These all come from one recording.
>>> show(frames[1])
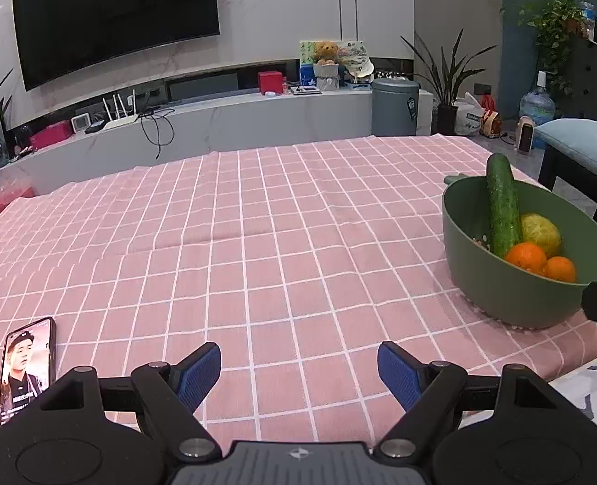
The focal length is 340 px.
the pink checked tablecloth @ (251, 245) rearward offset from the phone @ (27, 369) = 17 cm
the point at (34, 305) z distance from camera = 34 cm
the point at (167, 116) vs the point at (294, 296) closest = the point at (294, 296)
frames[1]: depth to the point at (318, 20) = 176 cm
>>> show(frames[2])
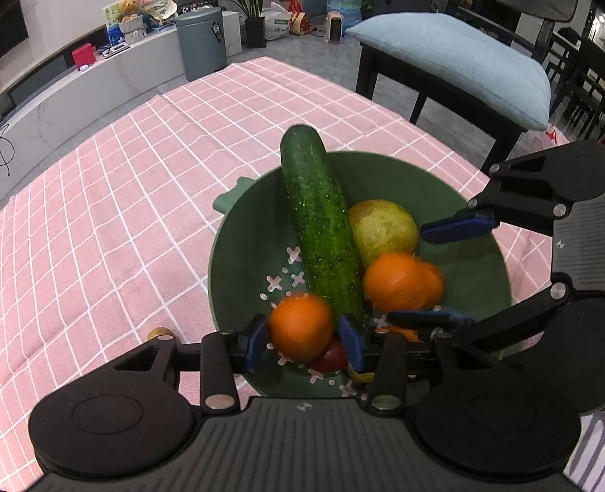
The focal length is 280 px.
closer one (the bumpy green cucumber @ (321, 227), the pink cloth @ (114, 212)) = the bumpy green cucumber
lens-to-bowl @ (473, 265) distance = 19 cm
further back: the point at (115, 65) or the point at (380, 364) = the point at (115, 65)
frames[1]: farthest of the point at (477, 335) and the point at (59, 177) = the point at (59, 177)
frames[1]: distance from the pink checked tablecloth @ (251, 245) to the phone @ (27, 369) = 30 cm
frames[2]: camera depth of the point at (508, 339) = 9 cm
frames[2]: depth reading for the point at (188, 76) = 131 cm
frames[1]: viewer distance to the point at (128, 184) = 63 cm
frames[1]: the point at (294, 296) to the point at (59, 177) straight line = 202 cm
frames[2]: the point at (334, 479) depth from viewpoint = 4 cm
